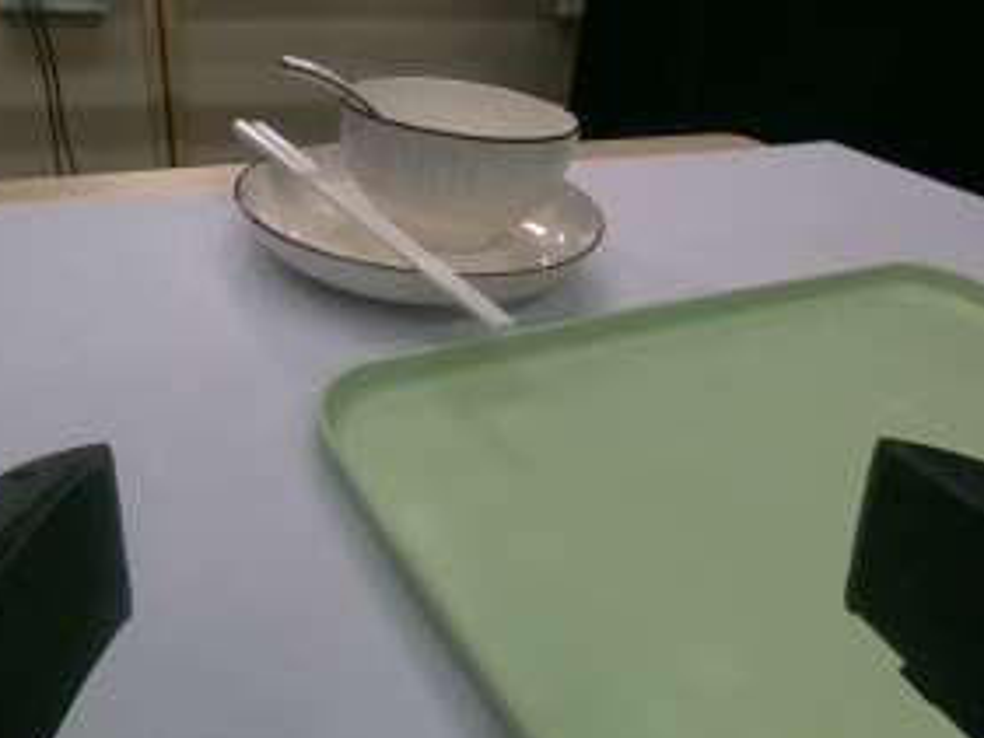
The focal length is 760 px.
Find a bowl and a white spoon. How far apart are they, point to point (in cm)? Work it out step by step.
Bowl: pixel (456, 152), depth ≈ 32.2 cm
White spoon: pixel (302, 68), depth ≈ 33.6 cm
Offset in the image plane ≈ 8.0 cm
Depth offset = 33.6 − 32.2 = 1.4 cm
Distance = √(offset in the image plane² + depth offset²) = √(8.0² + 1.4²) = 8.1 cm
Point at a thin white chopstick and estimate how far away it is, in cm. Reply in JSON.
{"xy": [309, 173], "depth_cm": 37.1}
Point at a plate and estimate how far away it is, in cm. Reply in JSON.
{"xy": [309, 250], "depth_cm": 31.3}
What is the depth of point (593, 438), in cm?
27.0
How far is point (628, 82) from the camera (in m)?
1.370
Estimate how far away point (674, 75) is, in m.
1.274
